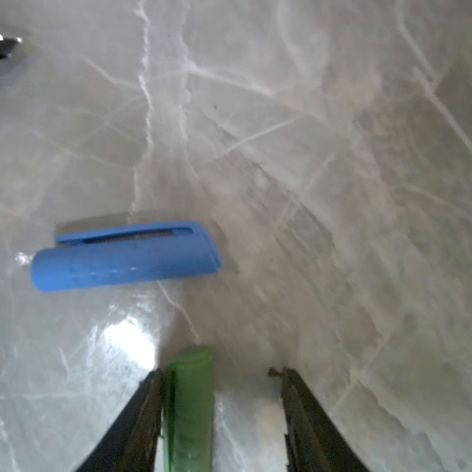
If the picture loses rows of pixels from its bottom, does the blue cap at pixel (125,255) outlast the green cap at pixel (190,392)?
(1) no
(2) yes
2
If the robot grabbed at the view's centre and missed the blue cap at pixel (125,255), which way should the next attempt move, left or right?
(1) right
(2) left
2
